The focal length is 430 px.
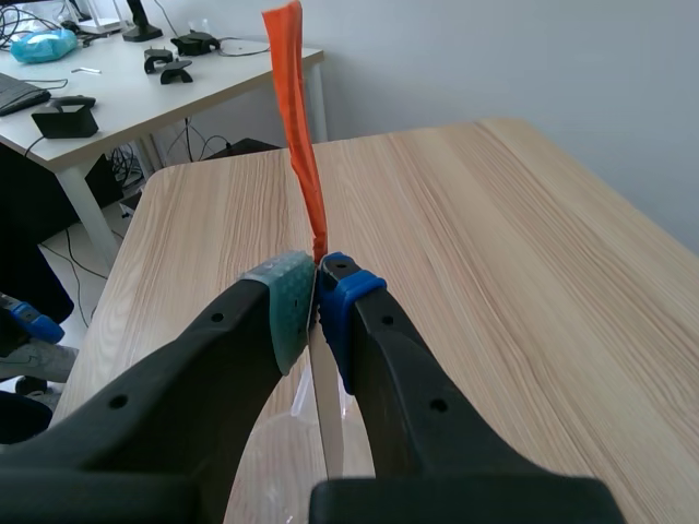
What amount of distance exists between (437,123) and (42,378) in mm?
1237

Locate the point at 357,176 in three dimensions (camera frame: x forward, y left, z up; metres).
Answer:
(0.592, -0.002, 0.115)

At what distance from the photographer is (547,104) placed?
2.773 feet

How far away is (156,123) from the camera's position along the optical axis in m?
0.824

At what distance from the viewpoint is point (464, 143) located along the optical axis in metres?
0.644

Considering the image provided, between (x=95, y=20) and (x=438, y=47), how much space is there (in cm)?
137.1

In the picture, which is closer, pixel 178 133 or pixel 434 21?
pixel 434 21

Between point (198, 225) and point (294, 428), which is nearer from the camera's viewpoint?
point (294, 428)

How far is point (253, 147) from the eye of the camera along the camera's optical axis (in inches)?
49.61

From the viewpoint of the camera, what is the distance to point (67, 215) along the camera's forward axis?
5.959ft

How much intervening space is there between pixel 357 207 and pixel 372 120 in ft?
2.245

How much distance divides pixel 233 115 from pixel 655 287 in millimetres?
1226

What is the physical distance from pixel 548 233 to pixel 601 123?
0.480 metres

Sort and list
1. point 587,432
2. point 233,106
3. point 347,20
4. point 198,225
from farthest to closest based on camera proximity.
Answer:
point 233,106 > point 347,20 > point 198,225 > point 587,432

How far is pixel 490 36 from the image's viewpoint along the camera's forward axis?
2.750 feet

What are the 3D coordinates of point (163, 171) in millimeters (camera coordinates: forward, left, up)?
(650, 295, 134)

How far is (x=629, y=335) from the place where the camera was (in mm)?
355

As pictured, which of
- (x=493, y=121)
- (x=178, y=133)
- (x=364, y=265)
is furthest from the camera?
(x=178, y=133)

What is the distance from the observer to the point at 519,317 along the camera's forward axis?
14.98 inches

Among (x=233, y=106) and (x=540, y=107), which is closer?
(x=540, y=107)

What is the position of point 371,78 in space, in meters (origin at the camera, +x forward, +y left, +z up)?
(1.067, -0.039, 0.456)

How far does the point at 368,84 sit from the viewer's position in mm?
1086

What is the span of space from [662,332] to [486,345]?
5.81 inches
